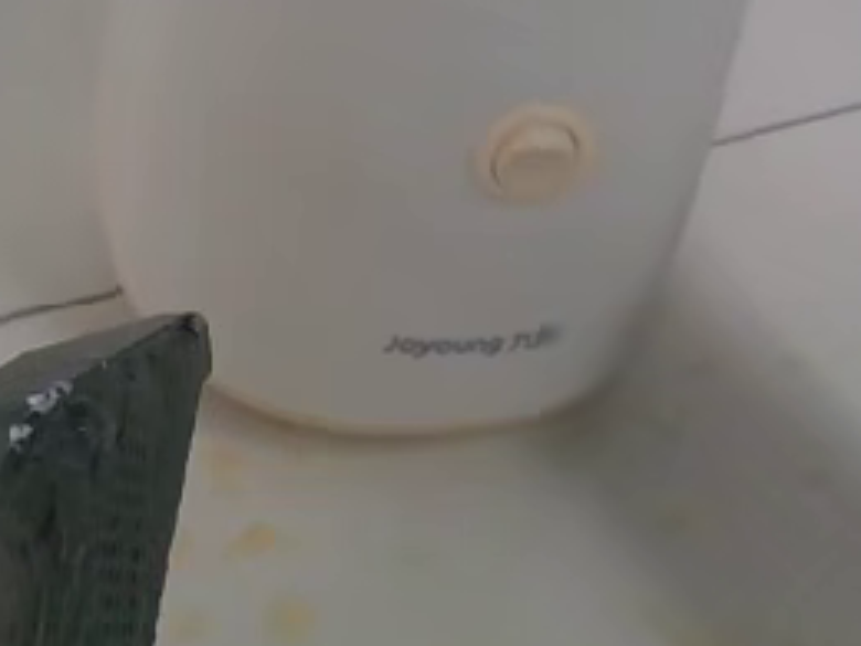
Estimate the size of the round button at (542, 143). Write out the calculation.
Actual size ≈ 1.9 cm
Opposite edges: (515, 200), (559, 111)
Apparent size = √((559 - 515)² + (200 - 111)²) = 99 px
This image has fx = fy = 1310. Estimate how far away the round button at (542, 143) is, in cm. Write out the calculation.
Distance = focal length · actual size / apparent size = 1310 · 1.9 / 99 = 25.1 cm
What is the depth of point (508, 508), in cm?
26.4
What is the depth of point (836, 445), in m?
0.30
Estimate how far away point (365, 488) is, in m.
0.26
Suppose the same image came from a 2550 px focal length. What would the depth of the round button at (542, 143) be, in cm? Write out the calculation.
Distance = focal length · actual size / apparent size = 2550 · 1.9 / 99 = 48.9 cm
